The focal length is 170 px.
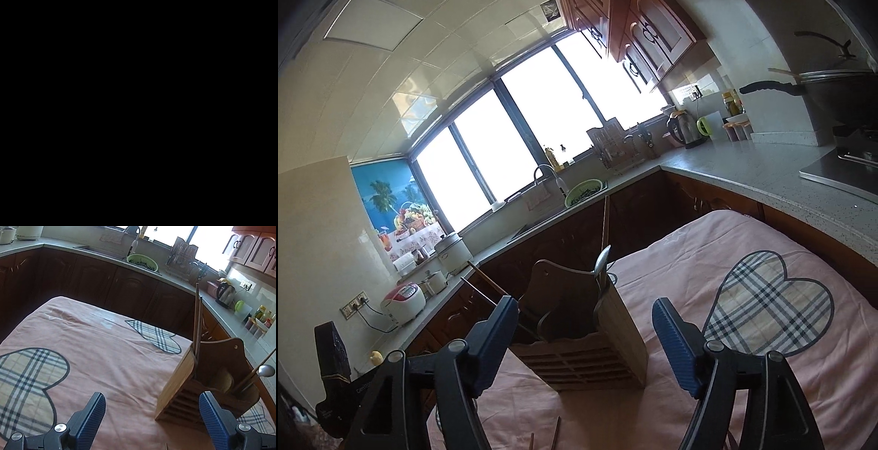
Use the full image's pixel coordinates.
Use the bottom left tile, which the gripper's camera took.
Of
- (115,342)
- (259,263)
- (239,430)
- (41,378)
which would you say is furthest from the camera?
(259,263)

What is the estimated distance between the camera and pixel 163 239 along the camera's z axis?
1.818m

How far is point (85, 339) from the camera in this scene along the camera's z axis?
435 millimetres

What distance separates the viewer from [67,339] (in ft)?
1.343

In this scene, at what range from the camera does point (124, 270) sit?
138.6 cm

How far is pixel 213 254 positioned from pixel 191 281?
571 millimetres

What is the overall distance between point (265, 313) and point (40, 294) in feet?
7.307

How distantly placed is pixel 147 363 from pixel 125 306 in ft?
3.836

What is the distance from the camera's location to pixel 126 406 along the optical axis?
1.030 feet

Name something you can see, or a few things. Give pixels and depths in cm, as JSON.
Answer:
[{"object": "spoon", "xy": [266, 370], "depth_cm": 26.4}, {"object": "wooden utensil holder", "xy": [177, 385], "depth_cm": 28.0}, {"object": "worktop", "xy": [101, 355], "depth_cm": 40.8}]

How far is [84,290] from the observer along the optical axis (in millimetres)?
1468

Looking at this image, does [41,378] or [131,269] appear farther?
[131,269]

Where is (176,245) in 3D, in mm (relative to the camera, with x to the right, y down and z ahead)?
(426, -1098, 1701)

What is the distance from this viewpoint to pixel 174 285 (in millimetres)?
1448

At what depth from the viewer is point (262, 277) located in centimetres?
125.3

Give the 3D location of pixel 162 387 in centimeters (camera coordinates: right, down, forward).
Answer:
(5.9, 12.2, 39.3)

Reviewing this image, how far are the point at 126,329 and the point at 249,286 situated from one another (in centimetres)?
176.6

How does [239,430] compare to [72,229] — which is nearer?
[239,430]
